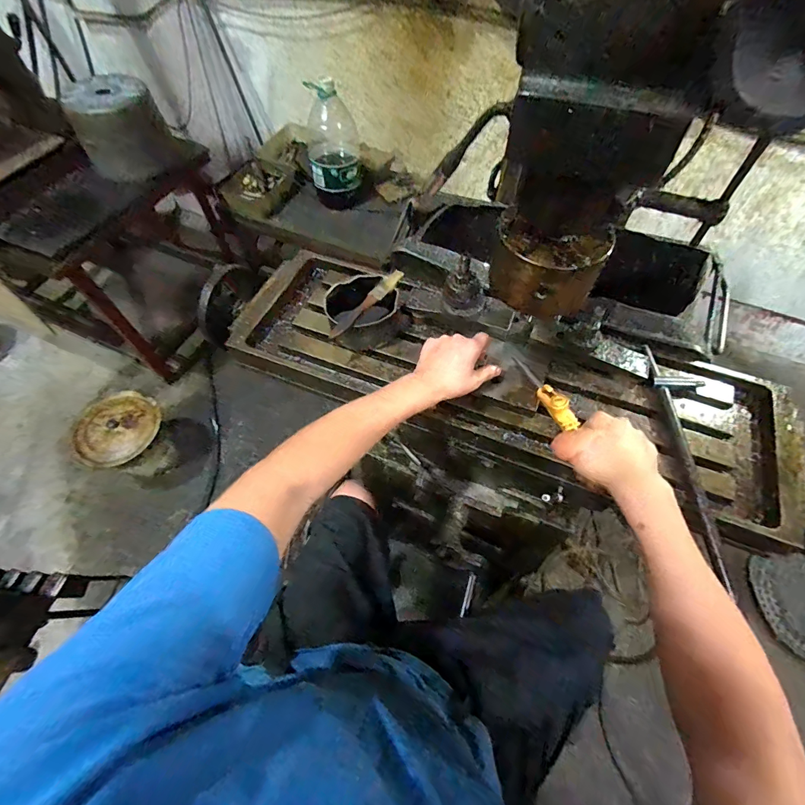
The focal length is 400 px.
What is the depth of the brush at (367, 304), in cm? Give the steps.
Edges: (329, 335), (402, 271)
Physical size across the view: about 14.0 cm
Apparent size = sqrt((402 - 329)^2 + (335 - 271)^2) = 97 px
Distance = focal length * physical size / apparent size = 400 * 14.0 / 97 = 57.7 cm
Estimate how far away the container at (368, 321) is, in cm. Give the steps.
Edges: (324, 305), (402, 305)
Physical size across the view: about 11.8 cm
Apparent size = 402 - 324 = 78 px
Distance = focal length * physical size / apparent size = 400 * 11.8 / 78 = 60.5 cm
